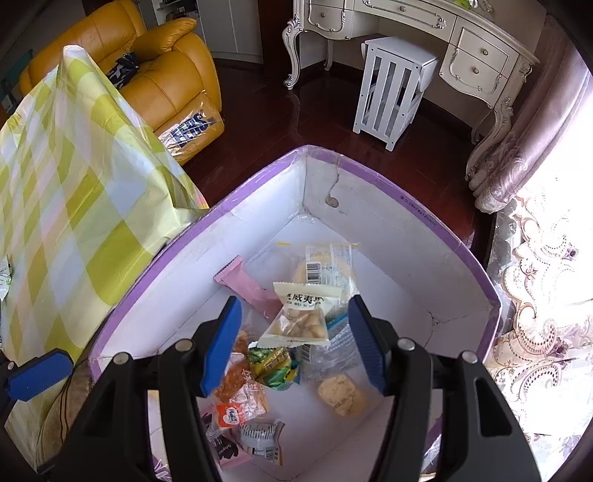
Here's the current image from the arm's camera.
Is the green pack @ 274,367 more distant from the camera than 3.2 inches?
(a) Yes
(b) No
a
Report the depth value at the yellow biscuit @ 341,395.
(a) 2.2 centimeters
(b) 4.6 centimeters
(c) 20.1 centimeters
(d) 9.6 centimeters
c
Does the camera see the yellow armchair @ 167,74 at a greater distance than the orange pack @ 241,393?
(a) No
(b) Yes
b
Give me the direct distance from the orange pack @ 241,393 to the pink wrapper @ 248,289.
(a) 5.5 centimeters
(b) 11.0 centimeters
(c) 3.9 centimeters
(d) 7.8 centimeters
b
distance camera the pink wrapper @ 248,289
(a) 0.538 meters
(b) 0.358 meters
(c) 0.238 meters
c
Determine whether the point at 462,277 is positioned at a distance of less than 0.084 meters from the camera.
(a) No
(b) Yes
a
